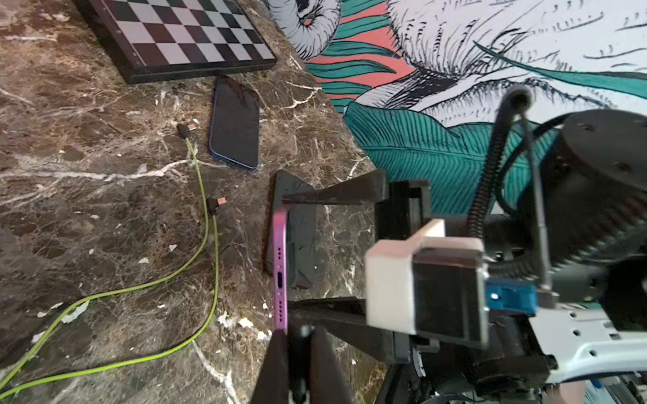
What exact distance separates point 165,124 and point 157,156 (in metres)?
0.05

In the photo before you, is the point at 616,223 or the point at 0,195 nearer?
the point at 616,223

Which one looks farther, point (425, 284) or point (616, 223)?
point (616, 223)

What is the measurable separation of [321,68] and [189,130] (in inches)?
18.48

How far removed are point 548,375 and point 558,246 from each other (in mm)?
235

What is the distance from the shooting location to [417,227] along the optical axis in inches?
8.33

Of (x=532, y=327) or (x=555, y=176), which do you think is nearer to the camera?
(x=555, y=176)

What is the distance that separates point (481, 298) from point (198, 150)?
33.0 centimetres

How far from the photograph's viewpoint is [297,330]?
0.09m

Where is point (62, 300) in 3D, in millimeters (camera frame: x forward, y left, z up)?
(216, 191, -67)

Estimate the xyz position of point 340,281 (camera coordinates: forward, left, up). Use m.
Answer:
(0.428, -0.020, -0.098)

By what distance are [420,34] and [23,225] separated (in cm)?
66.2

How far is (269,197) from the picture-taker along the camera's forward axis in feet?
1.33

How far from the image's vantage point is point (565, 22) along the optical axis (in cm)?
49.7

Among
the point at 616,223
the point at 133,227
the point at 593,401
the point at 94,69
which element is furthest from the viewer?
the point at 593,401

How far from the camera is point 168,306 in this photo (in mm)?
265

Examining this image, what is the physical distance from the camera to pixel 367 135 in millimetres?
720

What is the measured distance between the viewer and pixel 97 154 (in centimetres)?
27.3

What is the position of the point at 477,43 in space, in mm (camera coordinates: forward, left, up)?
(563, -282, 276)

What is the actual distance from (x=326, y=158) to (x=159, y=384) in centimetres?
39.3

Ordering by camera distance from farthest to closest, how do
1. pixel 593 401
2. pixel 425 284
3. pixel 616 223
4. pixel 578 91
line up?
pixel 593 401 > pixel 578 91 > pixel 616 223 > pixel 425 284

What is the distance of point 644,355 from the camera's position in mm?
337

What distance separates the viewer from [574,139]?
164mm
